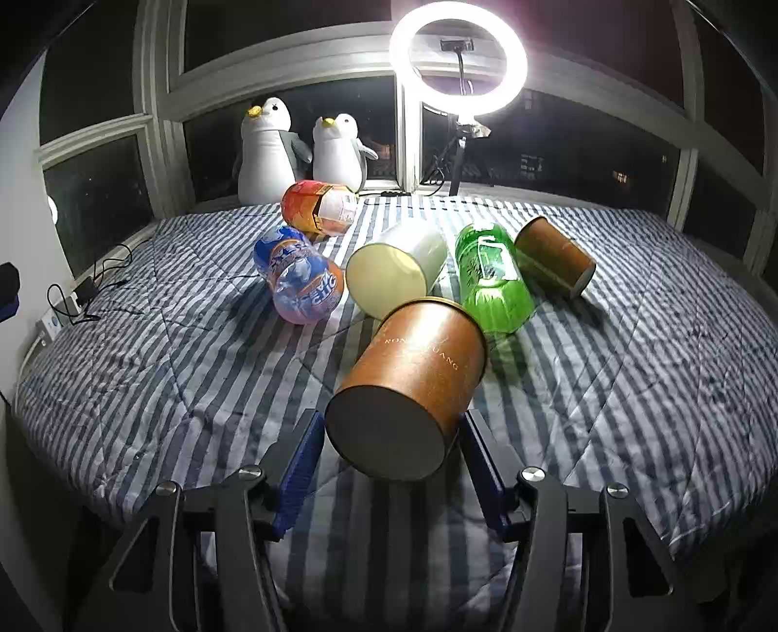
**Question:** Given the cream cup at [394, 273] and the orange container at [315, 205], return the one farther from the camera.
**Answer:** The orange container is the farther one.

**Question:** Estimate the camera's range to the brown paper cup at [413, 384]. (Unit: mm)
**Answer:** I'd estimate 110 millimeters.

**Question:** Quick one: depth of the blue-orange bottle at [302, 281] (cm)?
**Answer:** I'd say 24.3 centimeters.

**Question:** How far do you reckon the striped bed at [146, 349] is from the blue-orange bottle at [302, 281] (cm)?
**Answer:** ~20.1 centimeters

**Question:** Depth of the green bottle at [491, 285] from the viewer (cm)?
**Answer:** It's 22.6 centimeters away.

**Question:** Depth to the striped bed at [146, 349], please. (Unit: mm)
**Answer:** 246 millimeters.

